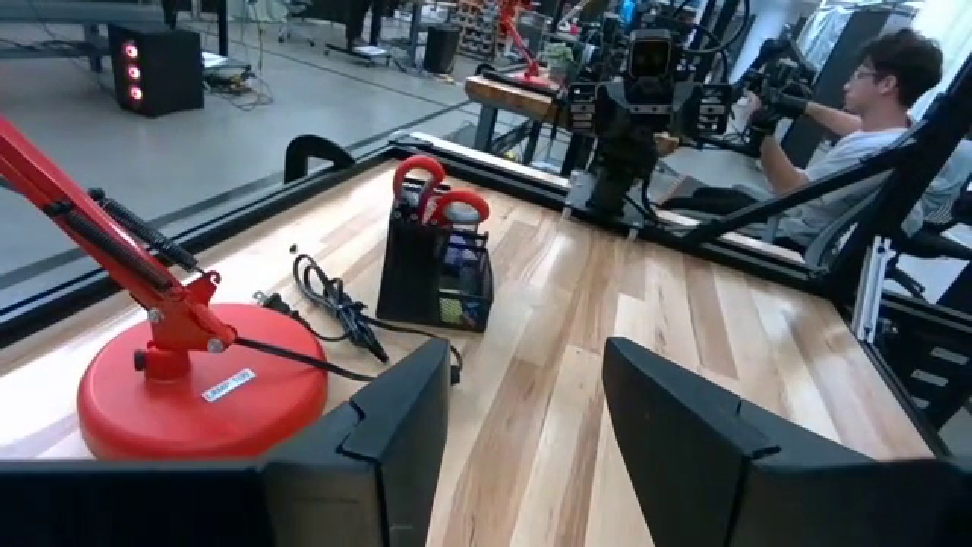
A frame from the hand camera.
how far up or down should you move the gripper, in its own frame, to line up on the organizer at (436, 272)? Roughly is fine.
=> For the arm to point straight at the organizer at (436, 272), its up/down shift in the end effector's frame is 9cm down.
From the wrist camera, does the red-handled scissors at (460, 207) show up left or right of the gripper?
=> Left, judging by the image.
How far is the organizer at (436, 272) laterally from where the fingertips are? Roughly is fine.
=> That's 6cm to the left.
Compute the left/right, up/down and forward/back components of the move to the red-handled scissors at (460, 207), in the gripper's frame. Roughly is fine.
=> The gripper should go 3cm to the left, 3cm down and 30cm forward.
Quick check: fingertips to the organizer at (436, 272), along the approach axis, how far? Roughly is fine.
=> 31cm more.
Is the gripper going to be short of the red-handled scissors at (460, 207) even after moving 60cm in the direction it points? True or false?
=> False.
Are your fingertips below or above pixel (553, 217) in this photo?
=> In the photo, the fingertips are below pixel (553, 217).
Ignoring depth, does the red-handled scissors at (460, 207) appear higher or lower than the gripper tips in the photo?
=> In the photo, the red-handled scissors at (460, 207) appears higher than the gripper tips.
